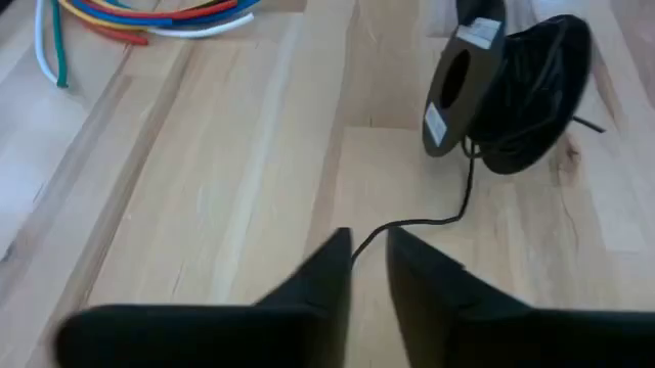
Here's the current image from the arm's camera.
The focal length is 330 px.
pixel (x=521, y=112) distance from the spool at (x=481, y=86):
0.020m.
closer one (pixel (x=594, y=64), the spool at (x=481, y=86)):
The spool at (x=481, y=86).
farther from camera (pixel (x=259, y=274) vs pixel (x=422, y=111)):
Pixel (x=422, y=111).
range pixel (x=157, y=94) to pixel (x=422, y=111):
0.178m.
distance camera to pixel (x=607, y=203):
0.166m.
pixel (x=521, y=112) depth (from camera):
0.127m.
